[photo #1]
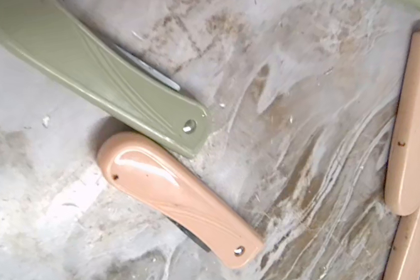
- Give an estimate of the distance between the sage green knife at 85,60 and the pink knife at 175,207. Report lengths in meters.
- 0.072 m
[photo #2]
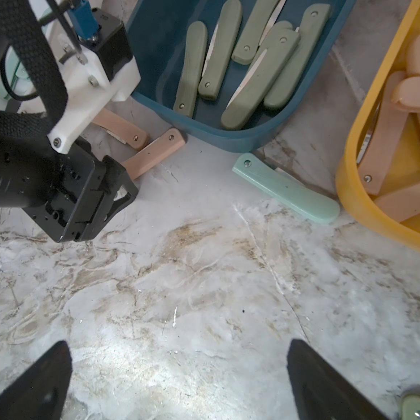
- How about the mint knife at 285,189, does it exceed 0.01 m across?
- yes
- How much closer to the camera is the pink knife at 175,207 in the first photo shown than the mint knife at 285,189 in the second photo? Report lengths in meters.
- 0.036 m
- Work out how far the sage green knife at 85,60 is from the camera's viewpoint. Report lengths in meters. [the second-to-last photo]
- 0.146 m
